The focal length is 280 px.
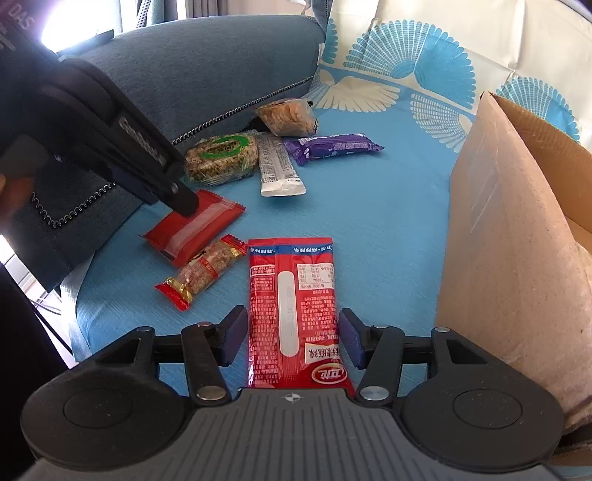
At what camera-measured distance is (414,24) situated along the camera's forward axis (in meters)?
0.379

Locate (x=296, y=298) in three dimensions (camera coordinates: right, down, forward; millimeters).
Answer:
(2, 28, 153)

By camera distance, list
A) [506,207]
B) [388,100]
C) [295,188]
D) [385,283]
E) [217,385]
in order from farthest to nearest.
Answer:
[388,100] → [295,188] → [385,283] → [506,207] → [217,385]

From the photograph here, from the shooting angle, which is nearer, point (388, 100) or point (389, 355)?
point (389, 355)

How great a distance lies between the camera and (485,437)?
3.5 cm

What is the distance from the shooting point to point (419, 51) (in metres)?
0.403

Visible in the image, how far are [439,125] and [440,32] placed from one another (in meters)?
0.213

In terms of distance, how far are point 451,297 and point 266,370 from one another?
0.132m

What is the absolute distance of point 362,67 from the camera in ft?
1.507

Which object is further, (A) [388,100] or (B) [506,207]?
(A) [388,100]

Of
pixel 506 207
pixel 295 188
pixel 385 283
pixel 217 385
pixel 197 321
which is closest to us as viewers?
pixel 217 385

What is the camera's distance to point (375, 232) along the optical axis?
23.9cm

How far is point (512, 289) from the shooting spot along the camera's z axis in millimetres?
89

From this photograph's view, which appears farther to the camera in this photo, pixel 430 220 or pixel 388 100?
pixel 388 100

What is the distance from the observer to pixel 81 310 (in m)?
0.172

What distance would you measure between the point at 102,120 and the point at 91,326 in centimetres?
16.1

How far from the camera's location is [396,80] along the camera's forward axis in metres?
0.444

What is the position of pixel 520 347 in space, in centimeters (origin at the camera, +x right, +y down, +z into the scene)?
(8.0, 3.5, 6.8)

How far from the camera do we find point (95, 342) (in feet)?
0.514

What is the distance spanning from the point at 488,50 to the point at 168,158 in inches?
23.94

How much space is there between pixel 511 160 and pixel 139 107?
0.294m

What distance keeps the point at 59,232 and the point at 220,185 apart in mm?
167

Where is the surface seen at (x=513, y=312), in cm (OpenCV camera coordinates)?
(8.8, 2.6, 8.3)
